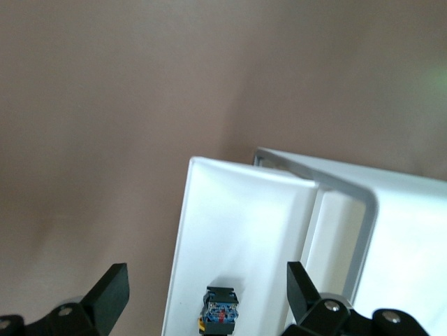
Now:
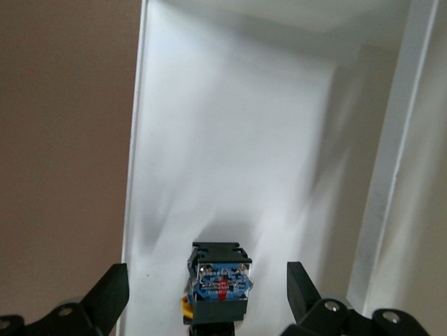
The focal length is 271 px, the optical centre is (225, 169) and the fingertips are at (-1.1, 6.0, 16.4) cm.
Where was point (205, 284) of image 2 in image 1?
[212, 313]
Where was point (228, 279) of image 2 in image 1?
[225, 311]
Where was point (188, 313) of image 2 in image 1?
[202, 328]
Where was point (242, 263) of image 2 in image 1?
[233, 303]
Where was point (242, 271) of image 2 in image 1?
[233, 307]
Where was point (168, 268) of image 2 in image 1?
[192, 300]
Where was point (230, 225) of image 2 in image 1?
[230, 278]
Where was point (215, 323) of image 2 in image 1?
[216, 334]
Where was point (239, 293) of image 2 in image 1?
[230, 319]
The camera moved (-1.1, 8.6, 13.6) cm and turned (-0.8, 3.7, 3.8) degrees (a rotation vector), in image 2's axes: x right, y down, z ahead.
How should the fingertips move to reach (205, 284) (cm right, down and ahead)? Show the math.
In image 1: (212, 313)
Lens distortion: small
Corrected for the turn = (212, 313) rotated by (0.8, -3.7, -3.8) degrees = (204, 310)
Parallax in y = 310 - 284 = 26 px
Pixels from centre = 310 - 169 = 141 px
Depth = (focal length * move down - pixels from centre * move ahead) / parallax = (271 * 8.6 - 141 * 13.6) / 26 = (2330.6 - 1917.6) / 26 = 413 / 26 = 15.9 cm
Right of the camera = (x - centre x) * depth / focal length = (205 - 225) * 15.9 / 271 = -1.2 cm
Down from the camera = (y - centre y) * depth / focal length = (284 - 169) * 15.9 / 271 = 6.7 cm
Offset = (right, down, depth) - fingertips = (-1.2, 6.7, 15.9) - (-1.1, 6.0, 16.4) = (-0.1, 0.7, -0.5) cm
Between the fingers? yes
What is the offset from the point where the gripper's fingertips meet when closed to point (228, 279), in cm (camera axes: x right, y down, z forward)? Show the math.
In image 1: (225, 311)
Lens distortion: small
Corrected for the turn = (225, 311) rotated by (0.8, -3.7, -3.8) degrees = (217, 307)
Parallax in y = 307 - 279 = 28 px
Pixels from centre = 307 - 169 = 138 px
Depth = (focal length * move down - pixels from centre * move ahead) / parallax = (271 * 8.6 - 138 * 13.6) / 28 = (2330.6 - 1876.8) / 28 = 453.8 / 28 = 16.2 cm
Right of the camera = (x - centre x) * depth / focal length = (228 - 225) * 16.2 / 271 = 0.2 cm
Down from the camera = (y - centre y) * depth / focal length = (279 - 169) * 16.2 / 271 = 6.6 cm
Offset = (right, down, depth) - fingertips = (0.2, 6.6, 16.2) - (-1.1, 6.0, 16.4) = (1.3, 0.6, -0.2) cm
Between the fingers? yes
